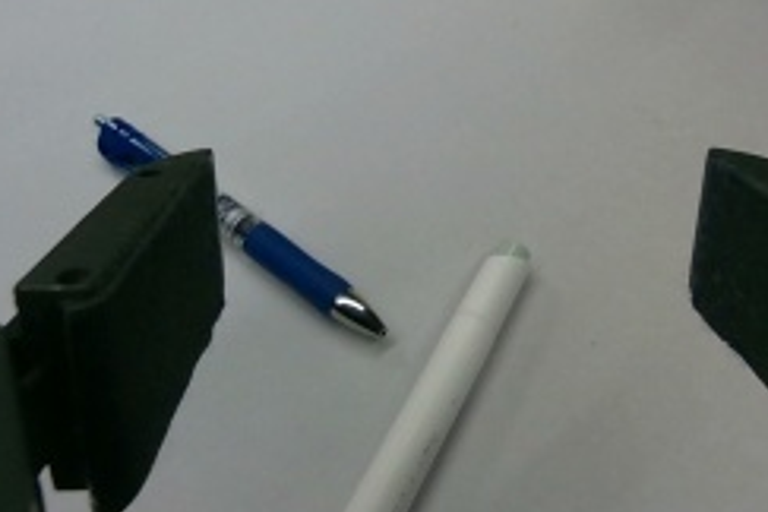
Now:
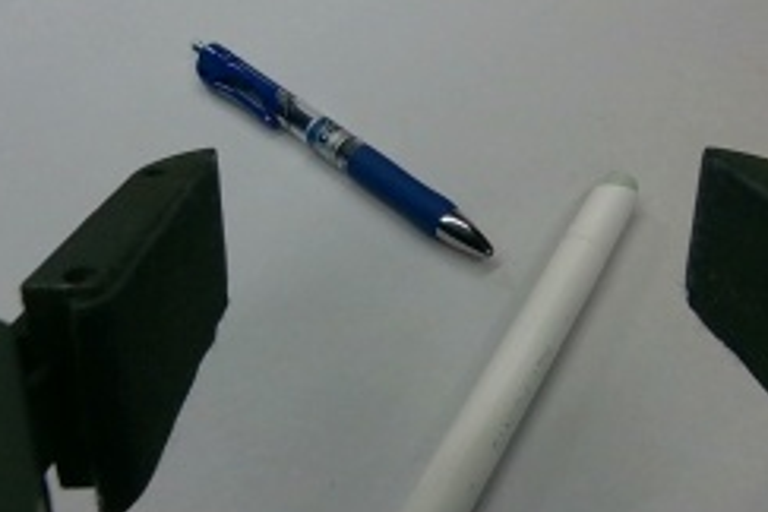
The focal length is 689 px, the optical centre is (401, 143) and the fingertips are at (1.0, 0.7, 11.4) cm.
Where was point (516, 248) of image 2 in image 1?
[410, 326]
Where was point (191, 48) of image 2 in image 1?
[93, 123]
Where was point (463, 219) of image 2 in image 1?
[357, 300]
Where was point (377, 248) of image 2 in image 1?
[274, 332]
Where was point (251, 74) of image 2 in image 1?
[152, 150]
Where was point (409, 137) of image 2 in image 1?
[307, 213]
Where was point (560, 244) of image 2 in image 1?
[452, 321]
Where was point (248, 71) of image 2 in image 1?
[149, 147]
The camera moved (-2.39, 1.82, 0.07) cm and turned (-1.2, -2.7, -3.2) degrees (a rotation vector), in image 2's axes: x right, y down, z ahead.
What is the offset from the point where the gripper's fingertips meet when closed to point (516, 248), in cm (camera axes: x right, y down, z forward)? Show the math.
Match in image 1: (410, 326)
Lens distortion: small
With the camera's turn undone = (410, 326) rotated by (1.2, 2.7, 3.2) degrees = (433, 312)
Disparity in x = 433 - 516 = -83 px
Pixels from centre = 433 - 401 = 32 px
Depth = (focal length · move right - pixels from centre · move ahead) / disparity = (689 · (-2.39) - 32 · 0.07) / (-83) = (-1646.71 - 2.24) / (-83) = -1648.95 / (-83) = 19.9 cm
Right of the camera = (x - centre x) · depth / focal length = (516 - 401) · 19.9 / 689 = 3.3 cm
Down from the camera = (y - centre y) · depth / focal length = (248 - 143) · 19.9 / 689 = 3.0 cm
From the fingertips = (right, down, depth) - fingertips = (3.3, 3.0, 19.9) - (1.0, 0.7, 11.4) = (2.3, 2.3, 8.5) cm
Between the fingers? no
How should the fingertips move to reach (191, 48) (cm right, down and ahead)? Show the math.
Match in image 1: (93, 123)
Lens distortion: small
With the camera's turn undone = (93, 123) rotated by (1.2, 2.7, 3.2) degrees = (133, 93)
Disparity in x = 133 - 191 = -58 px
Pixels from centre = 133 - 401 = -268 px
Depth = (focal length · move right - pixels from centre · move ahead) / disparity = (689 · (-2.39) - (-268) · 0.07) / (-58) = (-1646.71 - (-18.76)) / (-58) = -1627.95 / (-58) = 28.1 cm
Right of the camera = (x - centre x) · depth / focal length = (191 - 401) · 28.1 / 689 = -8.6 cm
Down from the camera = (y - centre y) · depth / focal length = (48 - 143) · 28.1 / 689 = -3.9 cm
From the fingertips = (right, down, depth) - fingertips = (-8.6, -3.9, 28.1) - (1.0, 0.7, 11.4) = (-9.6, -4.6, 16.7) cm
Between the fingers? no
